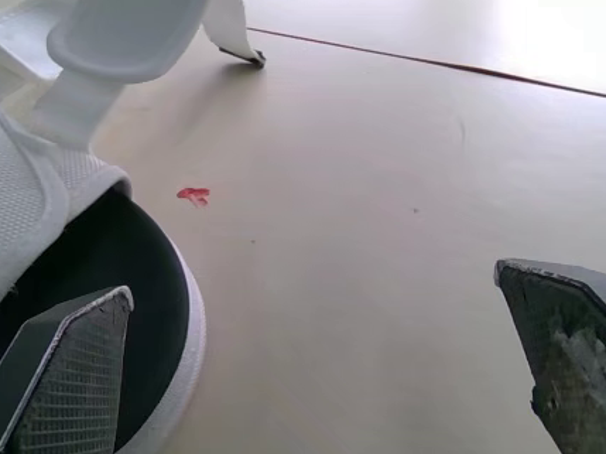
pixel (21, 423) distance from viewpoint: 5.9 centimeters.
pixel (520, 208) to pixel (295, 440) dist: 11.3 centimeters.
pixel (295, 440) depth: 13.4 centimeters.
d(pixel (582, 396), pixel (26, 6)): 18.3 centimeters.
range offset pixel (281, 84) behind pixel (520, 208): 5.6 centimeters.
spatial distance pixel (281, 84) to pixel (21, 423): 21.1 centimeters.
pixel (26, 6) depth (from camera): 17.1 centimeters.
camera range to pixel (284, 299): 16.5 centimeters.
